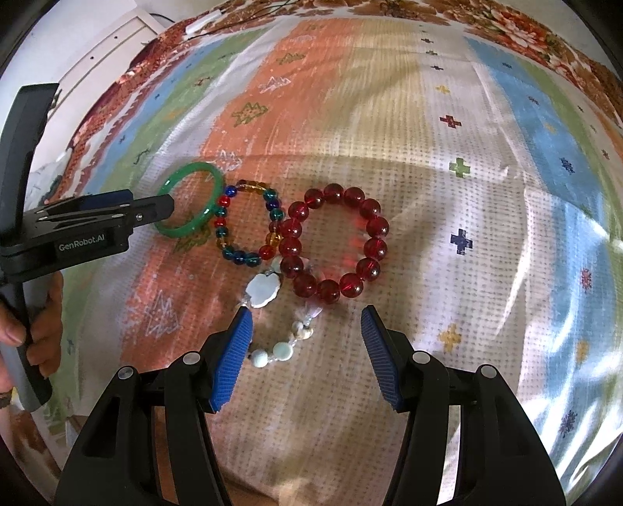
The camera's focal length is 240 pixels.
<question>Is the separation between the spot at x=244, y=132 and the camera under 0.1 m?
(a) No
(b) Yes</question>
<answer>(a)</answer>
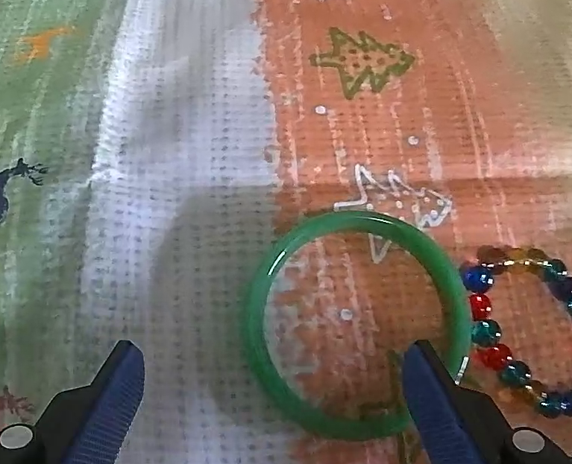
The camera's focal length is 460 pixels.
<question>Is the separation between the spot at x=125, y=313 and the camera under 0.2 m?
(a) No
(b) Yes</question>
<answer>(b)</answer>
